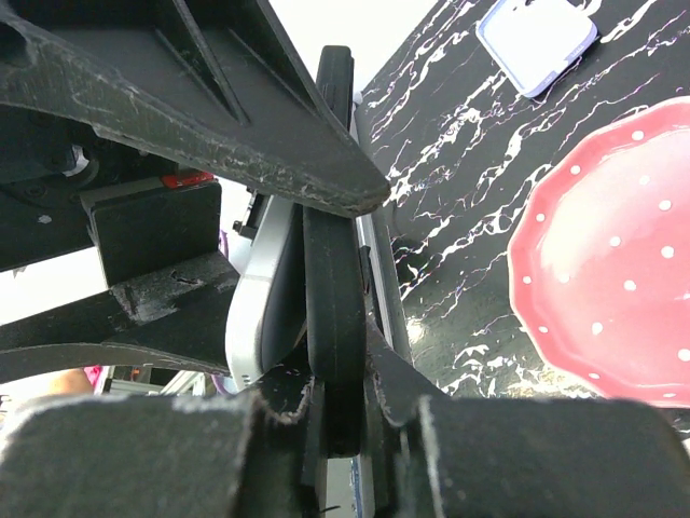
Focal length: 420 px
Question: the camera and the spot at (132, 421) less than 0.015 meters apart? True or false?
Answer: False.

Question: At what distance from the camera does the spot at (92, 202) appear (m)? No need to be exact. Answer in a sentence.
Answer: The z-distance from the camera to the spot at (92, 202) is 0.15 meters.

Question: What's the 3D distance the spot at (92, 202) to the spot at (270, 242) (m)? No need to be exact. Answer in a sentence.
Answer: A string stretched from the spot at (92, 202) to the spot at (270, 242) would measure 0.09 meters.

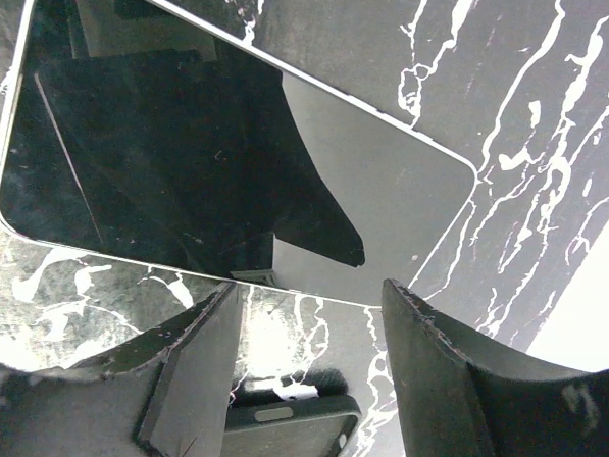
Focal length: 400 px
Question: the camera and the spot at (502, 104) less than 0.2 meters apart? True or false?
Answer: True.

Question: At what distance from the camera does the spot at (14, 324) appear (m)? No need to be exact. Answer in a sentence.
Answer: The z-distance from the camera to the spot at (14, 324) is 0.13 meters.

Question: What's the 3D distance the spot at (568, 340) to the spot at (93, 350) (m)? No need to be exact. Answer in a sentence.
Answer: A string stretched from the spot at (568, 340) to the spot at (93, 350) would measure 0.31 meters.

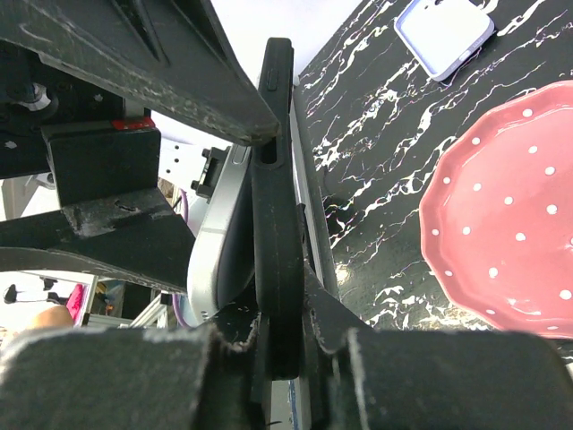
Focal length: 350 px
Question: the camera and the spot at (183, 153) less than 0.37 meters apart? True or false?
Answer: False.

Question: At what distance from the camera does the spot at (117, 34) appear (m)? No need to be exact. Answer in a sentence.
Answer: The z-distance from the camera to the spot at (117, 34) is 0.10 meters.

Question: What's the 3D distance the spot at (109, 72) to the spot at (183, 153) (m)? No need to be exact. Answer in a sentence.
Answer: A string stretched from the spot at (109, 72) to the spot at (183, 153) would measure 0.39 meters.

